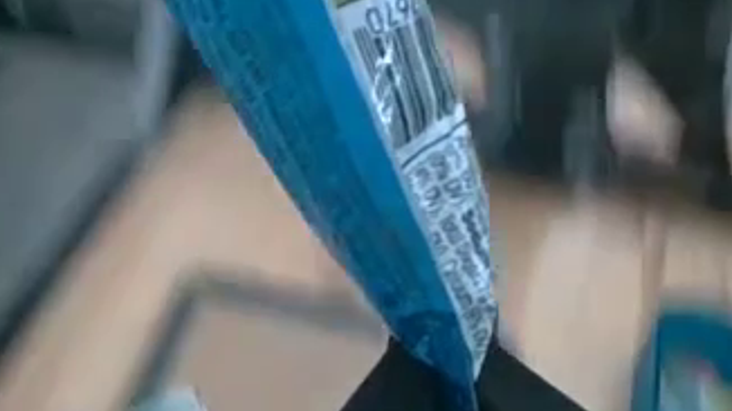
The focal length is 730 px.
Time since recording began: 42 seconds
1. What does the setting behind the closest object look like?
It is out of focus, with light brown surfaces and dark and grey areas.
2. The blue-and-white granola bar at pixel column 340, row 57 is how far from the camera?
76 mm.
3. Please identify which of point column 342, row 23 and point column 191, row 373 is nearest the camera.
Point column 342, row 23.
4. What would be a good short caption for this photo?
A black gripper holds a shiny blue and white packet in front of a blurred background.
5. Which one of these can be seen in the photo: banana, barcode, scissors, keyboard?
Barcode
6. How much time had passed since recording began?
42 seconds had passed since recording began.
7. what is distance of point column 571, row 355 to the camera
583 mm.
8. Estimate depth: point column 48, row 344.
568 mm.
